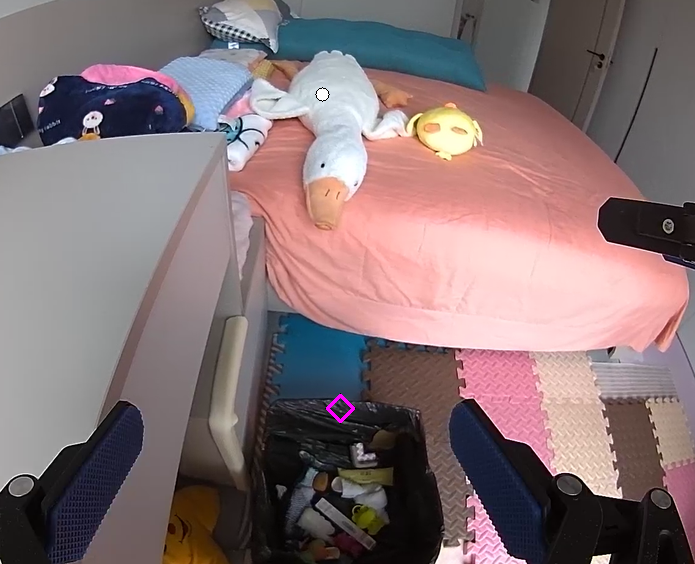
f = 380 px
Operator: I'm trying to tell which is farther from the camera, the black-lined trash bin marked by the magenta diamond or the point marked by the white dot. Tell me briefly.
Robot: the point marked by the white dot
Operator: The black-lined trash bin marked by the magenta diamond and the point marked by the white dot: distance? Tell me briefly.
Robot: Around 801 mm.
